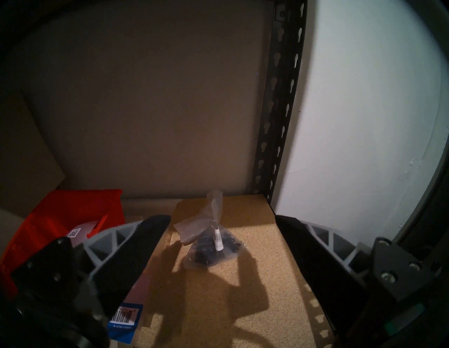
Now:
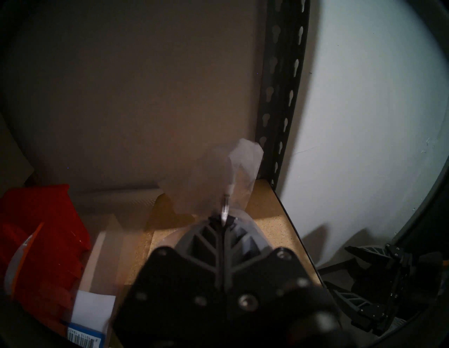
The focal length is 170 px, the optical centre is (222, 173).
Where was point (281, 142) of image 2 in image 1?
[275, 165]
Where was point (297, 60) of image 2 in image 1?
[288, 104]
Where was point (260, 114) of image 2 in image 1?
[259, 143]
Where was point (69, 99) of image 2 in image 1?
[106, 121]
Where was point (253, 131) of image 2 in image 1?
[253, 155]
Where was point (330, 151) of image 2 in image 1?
[317, 172]
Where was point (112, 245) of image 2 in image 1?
hidden
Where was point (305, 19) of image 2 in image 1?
[296, 73]
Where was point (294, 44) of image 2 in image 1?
[287, 92]
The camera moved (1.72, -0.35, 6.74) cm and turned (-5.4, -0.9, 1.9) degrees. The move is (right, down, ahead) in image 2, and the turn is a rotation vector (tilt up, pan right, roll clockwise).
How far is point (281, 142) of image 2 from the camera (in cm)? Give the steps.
Same point in image 1: (275, 165)
Lens distortion: small
With the camera's turn undone = (275, 165) rotated by (5.4, 0.9, -1.9) degrees = (278, 147)
Parallax in y = 147 - 142 = 5 px, too small to triangulate
Depth ≈ 26.1 cm
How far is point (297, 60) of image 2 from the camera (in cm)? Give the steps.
Same point in image 1: (288, 104)
Lens distortion: too large to triangulate
Depth ≈ 18.8 cm
